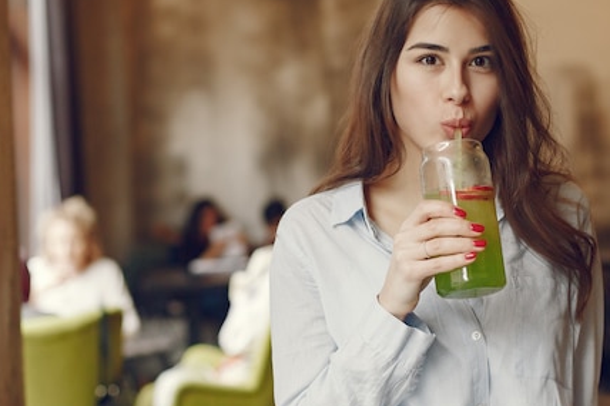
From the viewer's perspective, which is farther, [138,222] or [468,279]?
[138,222]

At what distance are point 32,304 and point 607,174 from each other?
502cm

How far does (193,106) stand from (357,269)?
6603 millimetres

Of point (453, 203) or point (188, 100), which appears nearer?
point (453, 203)

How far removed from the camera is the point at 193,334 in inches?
246

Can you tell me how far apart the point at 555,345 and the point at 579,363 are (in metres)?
0.09

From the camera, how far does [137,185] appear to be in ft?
25.5

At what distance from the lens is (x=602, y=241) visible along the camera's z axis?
8006mm

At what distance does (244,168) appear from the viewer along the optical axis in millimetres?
7877

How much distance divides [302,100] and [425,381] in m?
6.71

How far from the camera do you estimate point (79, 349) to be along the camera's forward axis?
3.29m

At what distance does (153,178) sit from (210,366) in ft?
11.0

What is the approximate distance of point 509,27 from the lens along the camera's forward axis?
138cm

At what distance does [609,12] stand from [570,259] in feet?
23.5

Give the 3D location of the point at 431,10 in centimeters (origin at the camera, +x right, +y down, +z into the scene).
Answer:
(17, -27, 138)

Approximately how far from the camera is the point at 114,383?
136 inches

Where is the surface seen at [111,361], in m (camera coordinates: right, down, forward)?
(-0.69, 0.57, 3.61)

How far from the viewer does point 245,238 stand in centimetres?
751

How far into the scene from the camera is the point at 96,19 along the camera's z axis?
770 centimetres

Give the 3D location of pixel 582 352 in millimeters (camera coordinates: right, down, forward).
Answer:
(401, 217, 1420)

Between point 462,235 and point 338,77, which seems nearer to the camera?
point 462,235
